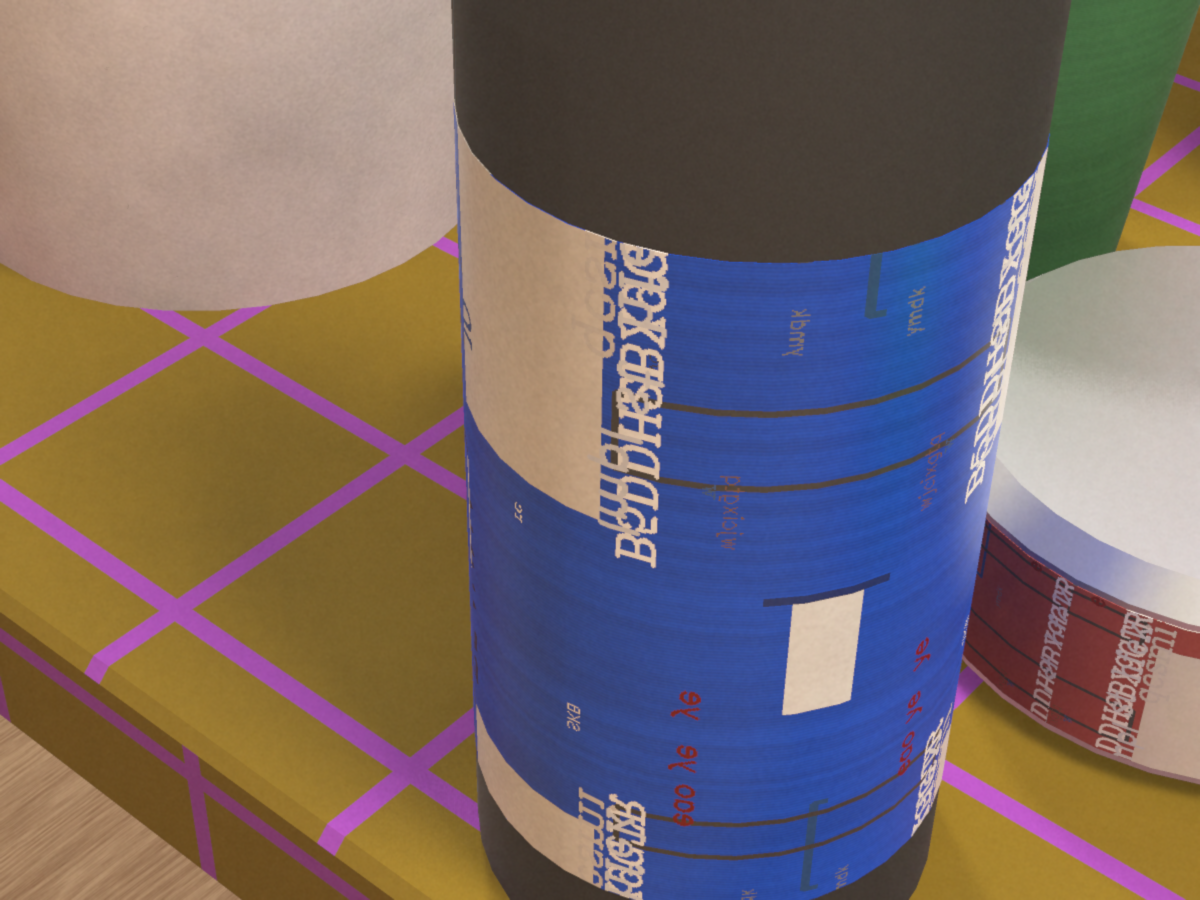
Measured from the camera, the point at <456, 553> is 12.6 inches away.
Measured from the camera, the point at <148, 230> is 13.9 inches away.
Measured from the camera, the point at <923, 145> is 7.4 inches away.
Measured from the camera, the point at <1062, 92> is 13.0 inches away.
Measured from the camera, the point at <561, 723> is 9.4 inches away.
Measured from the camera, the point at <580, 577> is 8.8 inches away.
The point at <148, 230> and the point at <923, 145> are 7.6 inches apart.
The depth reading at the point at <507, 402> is 8.6 inches.
